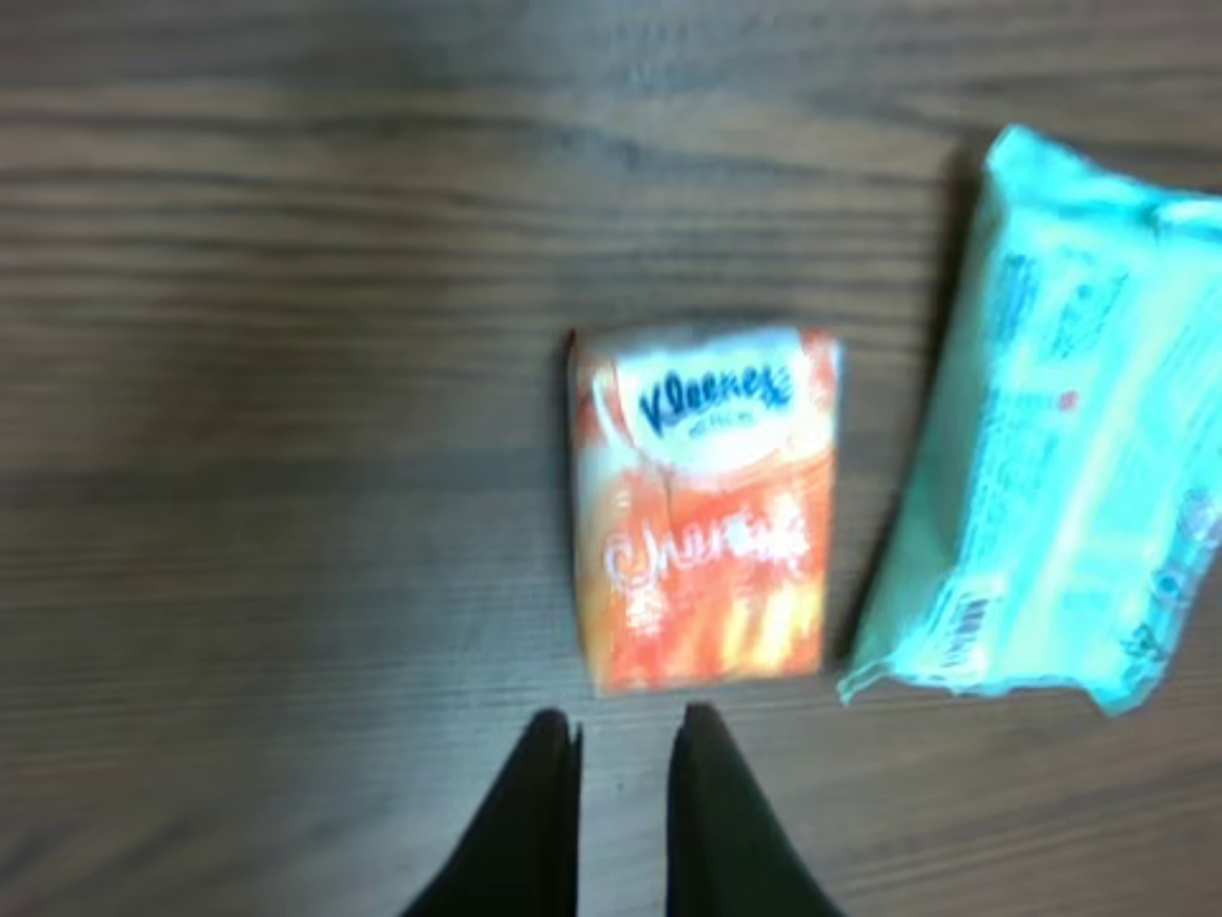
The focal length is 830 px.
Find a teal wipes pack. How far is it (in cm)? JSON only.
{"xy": [1108, 459], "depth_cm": 17.7}
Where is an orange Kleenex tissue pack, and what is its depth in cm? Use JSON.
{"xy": [706, 505], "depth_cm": 16.5}
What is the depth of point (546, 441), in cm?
18.3
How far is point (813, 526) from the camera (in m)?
0.171
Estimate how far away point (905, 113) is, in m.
0.170
